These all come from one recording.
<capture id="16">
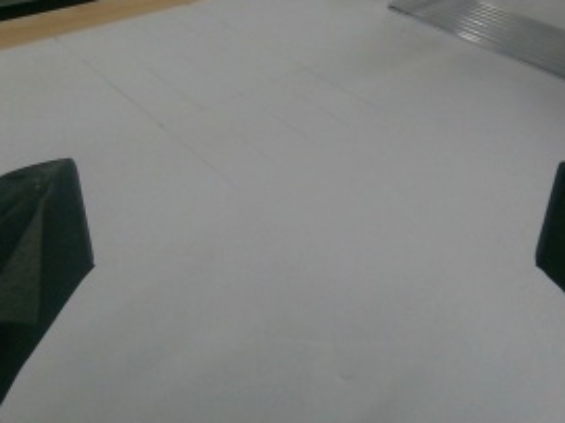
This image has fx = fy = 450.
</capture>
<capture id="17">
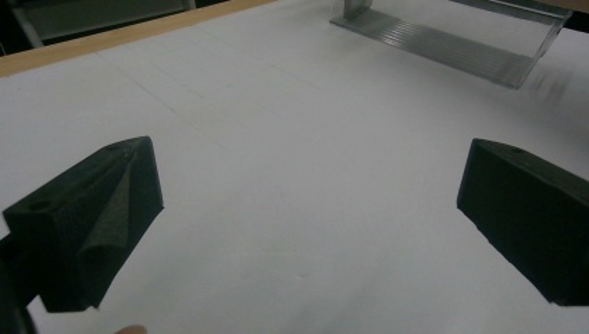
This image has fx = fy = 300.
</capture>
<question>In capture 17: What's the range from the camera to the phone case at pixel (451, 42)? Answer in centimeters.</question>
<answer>33.8</answer>
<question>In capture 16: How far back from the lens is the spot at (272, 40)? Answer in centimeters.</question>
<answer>36.2</answer>
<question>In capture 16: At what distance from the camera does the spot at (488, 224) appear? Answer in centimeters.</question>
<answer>22.8</answer>
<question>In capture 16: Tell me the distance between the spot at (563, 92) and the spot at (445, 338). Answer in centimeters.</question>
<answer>25.1</answer>
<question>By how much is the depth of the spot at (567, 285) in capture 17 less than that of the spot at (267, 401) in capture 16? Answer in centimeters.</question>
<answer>9.7</answer>
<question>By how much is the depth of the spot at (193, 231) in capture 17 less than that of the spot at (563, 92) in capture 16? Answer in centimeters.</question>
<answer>15.4</answer>
